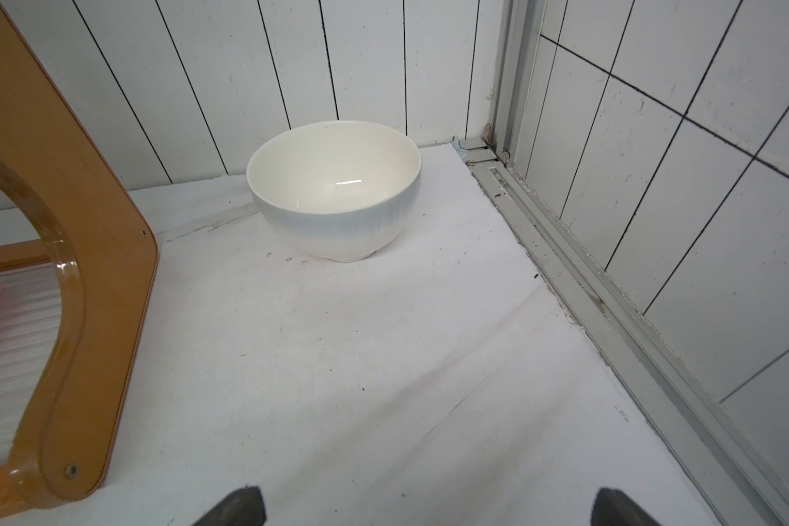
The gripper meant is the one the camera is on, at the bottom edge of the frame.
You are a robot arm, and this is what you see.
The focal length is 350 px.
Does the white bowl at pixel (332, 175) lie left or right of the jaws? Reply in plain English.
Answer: Left, judging by the image.
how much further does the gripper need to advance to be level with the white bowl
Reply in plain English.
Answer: Around 24.3 cm forward.
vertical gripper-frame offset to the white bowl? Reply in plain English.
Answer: Around 5.2 cm up, I think.
